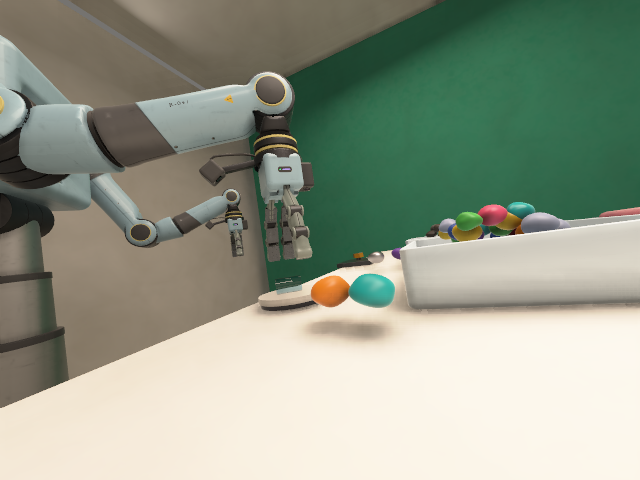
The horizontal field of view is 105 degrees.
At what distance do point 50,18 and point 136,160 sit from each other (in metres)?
2.085

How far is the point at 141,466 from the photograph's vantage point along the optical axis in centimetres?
9.4

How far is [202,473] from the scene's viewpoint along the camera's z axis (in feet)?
0.285

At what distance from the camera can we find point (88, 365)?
1354mm

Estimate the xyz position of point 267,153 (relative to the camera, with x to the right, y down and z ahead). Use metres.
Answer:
(-0.070, -0.115, 0.327)

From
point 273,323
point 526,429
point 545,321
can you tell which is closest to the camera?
point 526,429

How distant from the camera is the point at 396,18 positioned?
1.948 meters

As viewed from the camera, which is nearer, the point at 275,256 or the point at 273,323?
the point at 273,323

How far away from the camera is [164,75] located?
2.051m

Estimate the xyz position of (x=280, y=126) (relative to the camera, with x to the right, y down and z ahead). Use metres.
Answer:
(-0.054, -0.154, 0.335)

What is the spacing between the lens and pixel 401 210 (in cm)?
200.1

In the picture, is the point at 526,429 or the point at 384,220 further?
the point at 384,220

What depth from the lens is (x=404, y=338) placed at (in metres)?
0.176

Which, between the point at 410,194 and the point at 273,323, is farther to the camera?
the point at 410,194

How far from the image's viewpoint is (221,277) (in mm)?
2285

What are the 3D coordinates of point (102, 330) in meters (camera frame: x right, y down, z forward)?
(-1.263, 0.526, 1.432)

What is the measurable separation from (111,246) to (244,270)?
1192 mm

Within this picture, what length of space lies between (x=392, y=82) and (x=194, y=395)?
94.51 inches

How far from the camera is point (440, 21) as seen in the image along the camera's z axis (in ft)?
6.070

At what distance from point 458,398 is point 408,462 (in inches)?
1.61

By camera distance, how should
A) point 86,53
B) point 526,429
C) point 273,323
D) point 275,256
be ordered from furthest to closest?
point 86,53
point 275,256
point 273,323
point 526,429

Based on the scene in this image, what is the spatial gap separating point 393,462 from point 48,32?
7.915ft

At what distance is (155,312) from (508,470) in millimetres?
2077
